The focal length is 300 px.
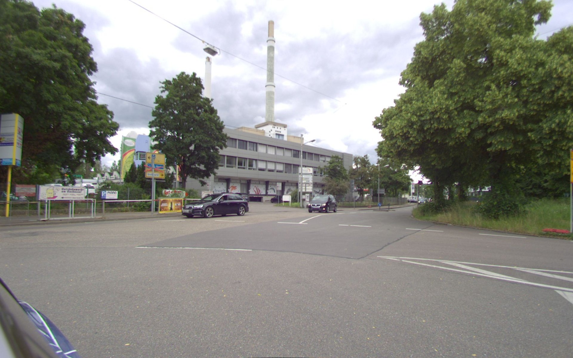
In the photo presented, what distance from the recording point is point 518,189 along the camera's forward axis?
16.1 metres

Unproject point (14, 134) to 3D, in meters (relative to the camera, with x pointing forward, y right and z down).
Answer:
(14.83, -13.31, -2.10)

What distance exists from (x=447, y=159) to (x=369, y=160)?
34.8m

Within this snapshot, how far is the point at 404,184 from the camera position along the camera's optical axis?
71.0 m

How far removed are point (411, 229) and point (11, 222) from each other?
695 inches

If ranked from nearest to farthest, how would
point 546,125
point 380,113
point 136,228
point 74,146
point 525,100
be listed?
point 136,228 < point 546,125 < point 525,100 < point 74,146 < point 380,113

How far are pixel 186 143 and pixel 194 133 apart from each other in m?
1.24

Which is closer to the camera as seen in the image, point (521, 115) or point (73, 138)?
point (521, 115)

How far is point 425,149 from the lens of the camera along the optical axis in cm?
1891

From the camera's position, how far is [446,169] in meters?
25.0

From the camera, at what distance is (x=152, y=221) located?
1518 centimetres

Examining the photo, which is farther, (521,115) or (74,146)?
(74,146)

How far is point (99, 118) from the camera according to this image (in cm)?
1933

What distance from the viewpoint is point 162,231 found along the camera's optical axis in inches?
417

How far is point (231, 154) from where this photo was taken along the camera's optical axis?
5192cm

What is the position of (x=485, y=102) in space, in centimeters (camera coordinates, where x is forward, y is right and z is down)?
(1543, 1053, -382)

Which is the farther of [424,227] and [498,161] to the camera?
[498,161]

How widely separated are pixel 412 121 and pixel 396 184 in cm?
6281

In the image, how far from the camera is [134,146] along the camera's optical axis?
3514 cm

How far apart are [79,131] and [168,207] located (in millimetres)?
6371

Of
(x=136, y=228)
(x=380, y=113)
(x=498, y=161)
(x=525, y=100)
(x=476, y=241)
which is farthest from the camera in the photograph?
(x=380, y=113)

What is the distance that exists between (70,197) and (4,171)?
3.85 m

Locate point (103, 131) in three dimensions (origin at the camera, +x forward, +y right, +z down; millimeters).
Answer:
(17941, -10781, -2755)
